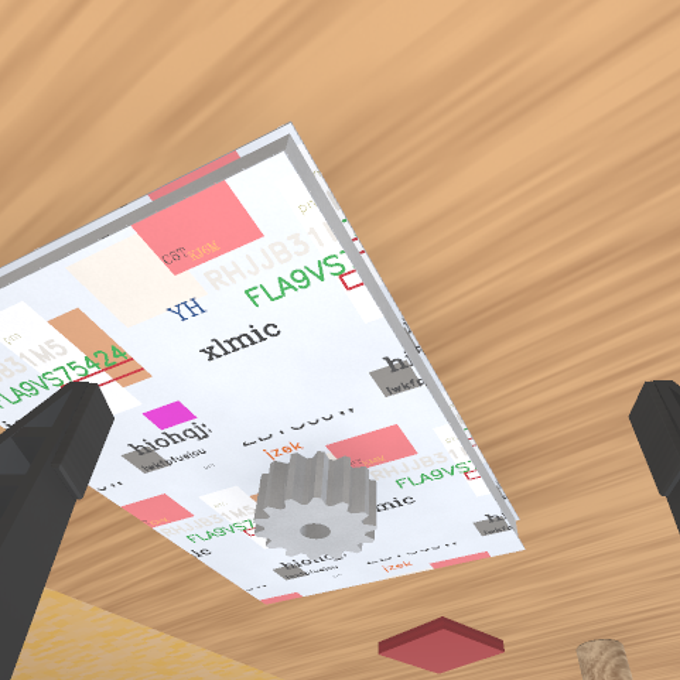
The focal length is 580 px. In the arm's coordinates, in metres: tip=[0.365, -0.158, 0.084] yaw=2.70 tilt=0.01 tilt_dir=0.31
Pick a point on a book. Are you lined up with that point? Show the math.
Book: at (229, 369)
Where the gripper would land: (374, 239)
Error right in the picture ≈ -0.043 m
Error up in the picture ≈ -0.036 m
Picture right, in the arm's axes = (cos(yaw), sin(yaw)) = (cos(2.70), sin(2.70)) = (-0.904, 0.427)
Picture up, in the arm's axes = (-sin(yaw), cos(yaw)) = (-0.427, -0.904)
Move = error right × picture right + error up × picture up = -0.043 × (-0.904, 0.427) + (-0.036) × (-0.427, -0.904) = (0.054, 0.014) m
Goal = tip + move = (0.365, -0.158) + (0.054, 0.014) = (0.419, -0.144) m
Length of the move = √(0.054² + 0.014²) = 0.056 m
Lined up (within 0.02 m)? 0.056 ≥ 0.02, so no
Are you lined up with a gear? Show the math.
Gear: at (315, 501)
Where the gripper would land: (374, 239)
Error right in the picture ≈ -0.019 m
Error up in the picture ≈ -0.077 m
Picture right, in the arm's axes = (cos(yaw), sin(yaw)) = (cos(2.70), sin(2.70)) = (-0.904, 0.427)
Picture up, in the arm's axes = (-sin(yaw), cos(yaw)) = (-0.427, -0.904)
Move = error right × picture right + error up × picture up = -0.019 × (-0.904, 0.427) + (-0.077) × (-0.427, -0.904) = (0.050, 0.061) m
Goal = tip + move = (0.365, -0.158) + (0.050, 0.061) = (0.415, -0.097) m
Length of the move = √(0.050² + 0.061²) = 0.079 m
Lined up (within 0.02 m)? 0.079 ≥ 0.02, so no
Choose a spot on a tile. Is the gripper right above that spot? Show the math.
Tile: at (440, 645)
Where the gripper would land: (374, 239)
Error right in the picture ≈ 0.042 m
Error up in the picture ≈ -0.285 m
Picture right, in the arm's axes = (cos(yaw), sin(yaw)) = (cos(2.70), sin(2.70)) = (-0.904, 0.427)
Picture up, in the arm's axes = (-sin(yaw), cos(yaw)) = (-0.427, -0.904)
Move = error right × picture right + error up × picture up = 0.042 × (-0.904, 0.427) + (-0.285) × (-0.427, -0.904) = (0.084, 0.276) m
Goal = tip + move = (0.365, -0.158) + (0.084, 0.276) = (0.449, 0.118) m
Length of the move = √(0.084² + 0.276²) = 0.288 m
Lined up (within 0.02 m)? 0.288 ≥ 0.02, so no
